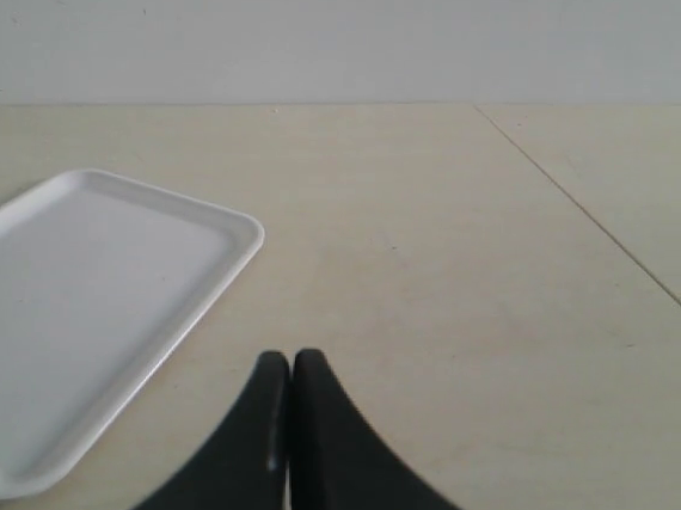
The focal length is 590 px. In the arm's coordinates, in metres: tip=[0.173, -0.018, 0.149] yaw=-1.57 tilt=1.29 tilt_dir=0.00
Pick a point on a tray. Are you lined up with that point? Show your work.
Tray: at (53, 305)
Where the gripper would land if it went straight down: below the picture
Offset right in the picture ~ -0.147 m
Offset up in the picture ~ 0.198 m
Picture right, in the arm's axes = (cos(yaw), sin(yaw)) = (cos(-1.57), sin(-1.57)) = (0.001, -1.000)
Picture up, in the arm's axes = (-sin(yaw), cos(yaw)) = (1.000, 0.001)
Move = offset right * picture right + offset up * picture up = -0.147 * (0.001, -1.000) + 0.198 * (1.000, 0.001) = (0.198, 0.147) m
New position = tip + move = (0.173, -0.018) + (0.198, 0.147) = (0.371, 0.129) m
Distance to move = sqrt(0.198**2 + 0.147**2) = 0.247 m
Lined up (within 0.02 m)? 0.247 >= 0.02, so no
